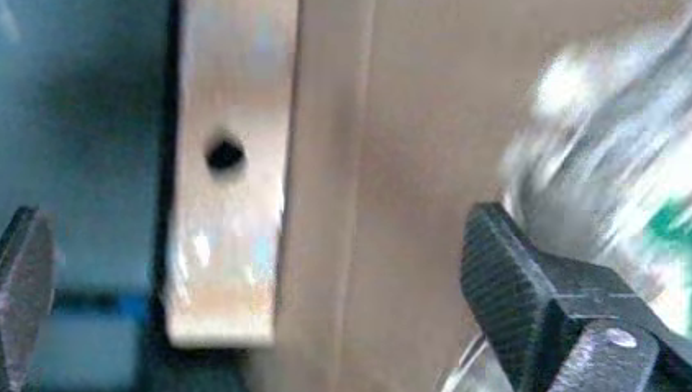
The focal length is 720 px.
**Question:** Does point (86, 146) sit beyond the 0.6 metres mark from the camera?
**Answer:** no

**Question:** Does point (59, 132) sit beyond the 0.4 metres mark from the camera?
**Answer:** no

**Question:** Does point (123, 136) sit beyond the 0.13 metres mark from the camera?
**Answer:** yes

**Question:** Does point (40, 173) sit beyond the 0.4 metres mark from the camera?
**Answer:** no

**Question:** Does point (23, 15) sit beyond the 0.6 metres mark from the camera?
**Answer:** no

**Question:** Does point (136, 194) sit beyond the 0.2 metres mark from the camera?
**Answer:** yes

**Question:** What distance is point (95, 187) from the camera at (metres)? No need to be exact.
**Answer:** 0.28 metres

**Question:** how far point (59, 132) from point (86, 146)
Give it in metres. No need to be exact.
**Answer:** 0.01 metres

